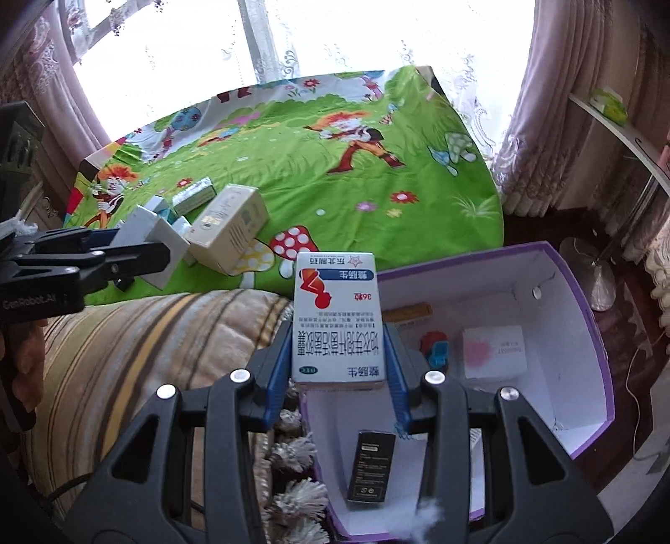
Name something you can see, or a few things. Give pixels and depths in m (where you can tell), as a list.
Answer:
- white-pink box (494, 352): 0.252 m
- yellow box (408, 312): 0.302 m
- small red-blue toy (436, 347): 0.257 m
- purple storage box (586, 318)
- black packet (371, 469): 0.194 m

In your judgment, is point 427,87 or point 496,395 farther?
point 427,87

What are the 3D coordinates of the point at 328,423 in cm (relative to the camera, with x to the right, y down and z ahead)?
(-1.2, 17.7, 23.9)

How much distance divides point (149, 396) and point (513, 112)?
1.16 m

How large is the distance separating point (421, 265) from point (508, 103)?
3.148 feet

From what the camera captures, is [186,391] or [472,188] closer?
[186,391]

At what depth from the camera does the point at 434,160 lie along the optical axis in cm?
33.6

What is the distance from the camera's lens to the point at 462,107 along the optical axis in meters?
0.75

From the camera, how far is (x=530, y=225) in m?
1.00

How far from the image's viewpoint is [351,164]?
37.5 cm

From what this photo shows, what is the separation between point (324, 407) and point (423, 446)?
0.408ft

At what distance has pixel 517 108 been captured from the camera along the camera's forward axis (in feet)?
2.10

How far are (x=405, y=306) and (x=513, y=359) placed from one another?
0.16m

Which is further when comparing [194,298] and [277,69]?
[277,69]

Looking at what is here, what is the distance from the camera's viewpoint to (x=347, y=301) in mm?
118

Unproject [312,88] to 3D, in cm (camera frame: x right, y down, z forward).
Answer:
(-7.2, -46.3, 58.3)

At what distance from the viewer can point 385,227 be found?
0.29 meters

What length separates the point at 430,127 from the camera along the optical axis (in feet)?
1.20
